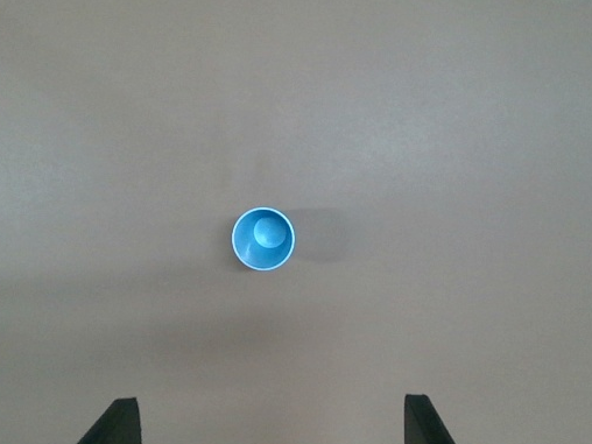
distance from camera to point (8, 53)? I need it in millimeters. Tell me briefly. 664 millimetres from the camera.
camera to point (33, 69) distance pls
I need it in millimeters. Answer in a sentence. Its depth is about 664 millimetres.
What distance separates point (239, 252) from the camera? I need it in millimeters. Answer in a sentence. Point (239, 252) sits about 616 millimetres away.
